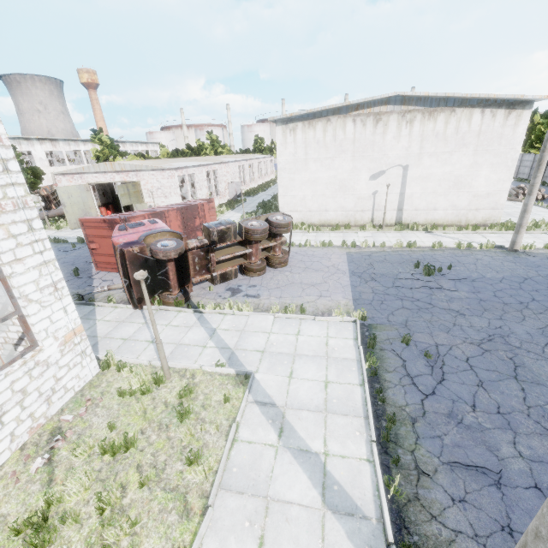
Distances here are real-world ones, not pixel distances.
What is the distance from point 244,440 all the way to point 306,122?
799 inches

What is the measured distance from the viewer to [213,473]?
5.53 m

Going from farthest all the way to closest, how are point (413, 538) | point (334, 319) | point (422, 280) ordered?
1. point (422, 280)
2. point (334, 319)
3. point (413, 538)

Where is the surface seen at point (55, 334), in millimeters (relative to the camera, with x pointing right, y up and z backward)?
(-5567, -1536, -6973)

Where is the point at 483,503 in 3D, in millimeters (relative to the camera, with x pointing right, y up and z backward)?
(3698, -4061, -4840)

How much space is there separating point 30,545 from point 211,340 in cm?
577

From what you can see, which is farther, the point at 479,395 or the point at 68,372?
the point at 68,372

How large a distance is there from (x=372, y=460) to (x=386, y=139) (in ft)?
65.6

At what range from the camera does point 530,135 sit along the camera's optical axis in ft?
149

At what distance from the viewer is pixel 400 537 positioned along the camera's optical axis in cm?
448

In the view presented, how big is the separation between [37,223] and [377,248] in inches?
635

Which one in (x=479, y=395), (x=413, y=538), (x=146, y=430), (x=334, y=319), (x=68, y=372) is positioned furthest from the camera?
(x=334, y=319)

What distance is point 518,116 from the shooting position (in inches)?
688

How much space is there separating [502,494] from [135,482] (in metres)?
6.89

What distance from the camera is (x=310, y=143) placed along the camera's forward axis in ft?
66.7

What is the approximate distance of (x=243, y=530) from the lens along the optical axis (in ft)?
15.3

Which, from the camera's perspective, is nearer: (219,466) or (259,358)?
(219,466)

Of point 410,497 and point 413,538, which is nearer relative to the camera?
point 413,538

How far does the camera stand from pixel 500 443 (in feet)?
19.0

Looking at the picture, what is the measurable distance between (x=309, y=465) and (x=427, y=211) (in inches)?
809

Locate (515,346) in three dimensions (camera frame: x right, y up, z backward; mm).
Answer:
(7483, -2238, -8477)

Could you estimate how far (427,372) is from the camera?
7.65 metres

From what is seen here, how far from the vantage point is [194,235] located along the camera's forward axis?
692 inches
